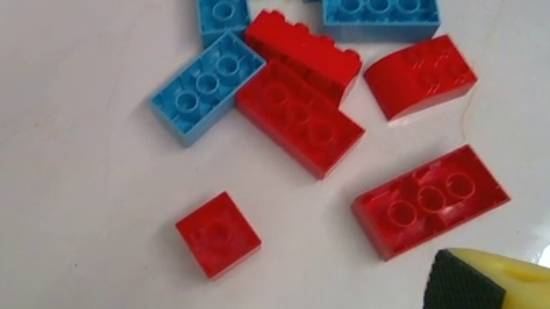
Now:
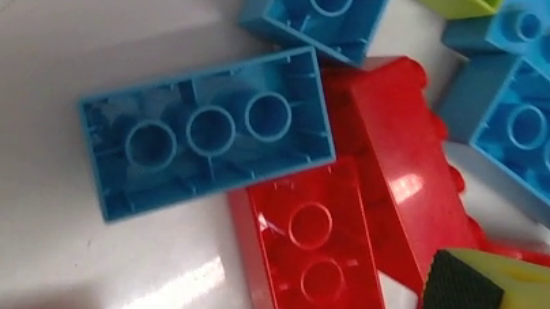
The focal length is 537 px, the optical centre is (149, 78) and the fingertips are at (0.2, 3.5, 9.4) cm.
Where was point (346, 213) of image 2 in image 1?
[290, 81]
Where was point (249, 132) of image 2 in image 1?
[223, 75]
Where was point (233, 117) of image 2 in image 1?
[213, 73]
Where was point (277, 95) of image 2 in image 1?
[226, 56]
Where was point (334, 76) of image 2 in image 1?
[246, 36]
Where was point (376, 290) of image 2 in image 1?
[330, 106]
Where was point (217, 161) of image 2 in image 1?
[217, 92]
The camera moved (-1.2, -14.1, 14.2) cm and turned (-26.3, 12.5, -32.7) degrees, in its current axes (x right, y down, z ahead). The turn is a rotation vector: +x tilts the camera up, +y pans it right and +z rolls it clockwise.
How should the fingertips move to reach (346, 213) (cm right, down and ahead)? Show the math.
In image 1: (290, 81)
Lens distortion: small
With the camera's turn undone = (290, 81) rotated by (26.3, -12.5, 32.7) degrees = (227, -116)
Shift in y = -116 - 213 = -329 px
Pixels from centre = -116 - 78 = -194 px
Depth = (focal length × move down - pixels from centre × move ahead) / shift = (537 × (-14.1) - (-194) × 14.2) / (-329) = (-7571.7 - (-2754.8)) / (-329) = -4816.9 / (-329) = 14.6 cm
Right of the camera = (x - centre x) × depth / focal length = (346 - 149) × 14.6 / 537 = 5.4 cm
Down from the camera = (y - centre y) × depth / focal length = (213 - 78) × 14.6 / 537 = 3.7 cm
Offset = (right, down, depth) - fingertips = (5.4, 3.7, 14.6) - (0.2, 3.5, 9.4) = (5.2, 0.2, 5.2) cm
Between the fingers? no
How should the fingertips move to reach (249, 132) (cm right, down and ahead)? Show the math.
In image 1: (223, 75)
Lens distortion: small
With the camera's turn undone = (223, 75) rotated by (26.3, -12.5, 32.7) degrees = (174, -164)
Shift in y = -164 - 132 = -296 px
Pixels from centre = -164 - 78 = -242 px
Depth = (focal length × move down - pixels from centre × move ahead) / shift = (537 × (-14.1) - (-242) × 14.2) / (-296) = (-7571.7 - (-3436.4)) / (-296) = -4135.3 / (-296) = 14.0 cm
Right of the camera = (x - centre x) × depth / focal length = (249 - 149) × 14.0 / 537 = 2.6 cm
Down from the camera = (y - centre y) × depth / focal length = (132 - 78) × 14.0 / 537 = 1.4 cm
Offset = (right, down, depth) - fingertips = (2.6, 1.4, 14.0) - (0.2, 3.5, 9.4) = (2.4, -2.1, 4.6) cm
Between the fingers? no
